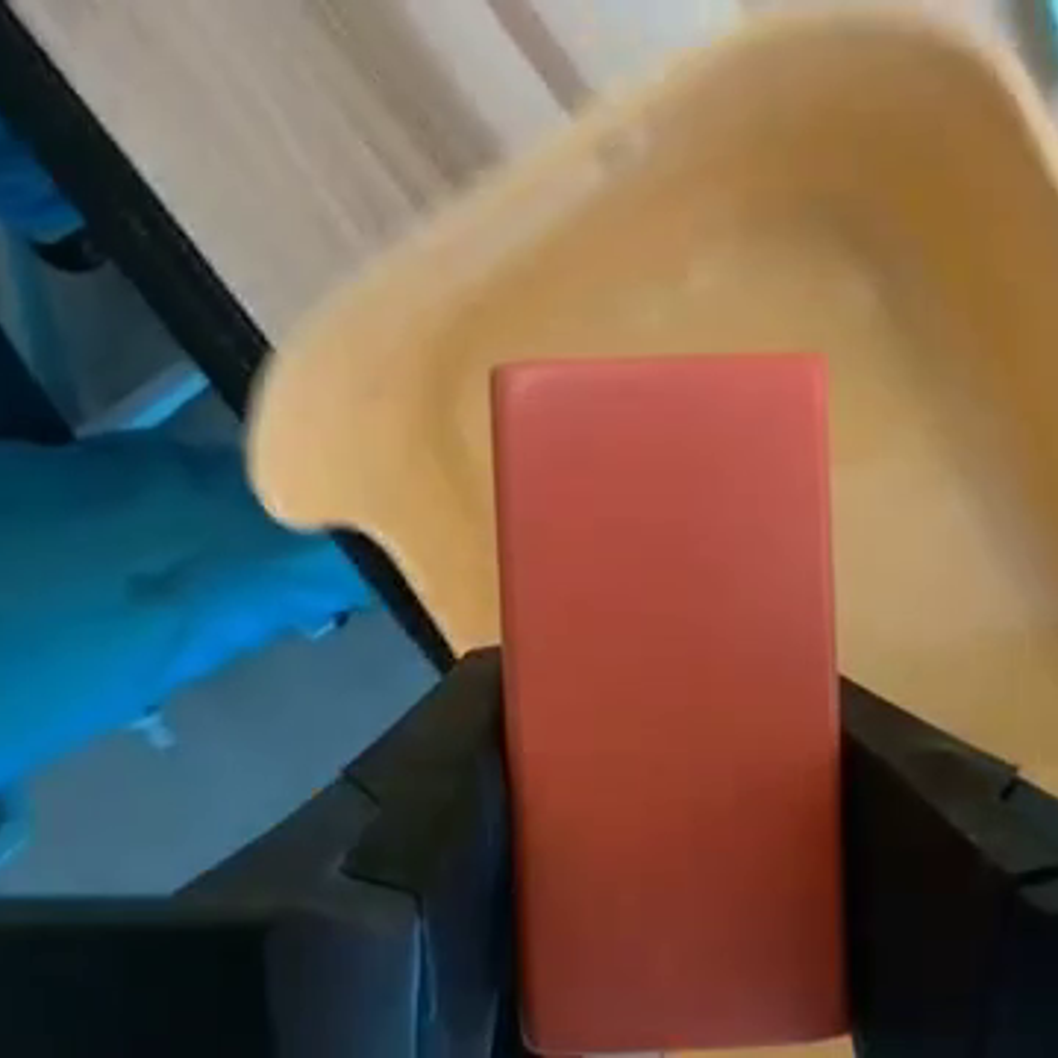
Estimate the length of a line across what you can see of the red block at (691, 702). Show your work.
True size ≈ 2.9 cm
Opposite edges: (503, 711), (838, 696)
Size in the image = √((838 − 503)² + (711 − 696)²) = 335 px
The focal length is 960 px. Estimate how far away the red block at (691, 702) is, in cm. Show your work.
Distance from the camera = focal length × true size / size in the image = 960 × 2.9 / 335 = 8.3 cm
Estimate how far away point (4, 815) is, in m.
0.579
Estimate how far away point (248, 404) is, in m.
0.255
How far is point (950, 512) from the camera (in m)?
0.223
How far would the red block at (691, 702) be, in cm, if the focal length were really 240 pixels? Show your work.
Distance from the camera = focal length × true size / size in the image = 240 × 2.9 / 335 = 2.1 cm
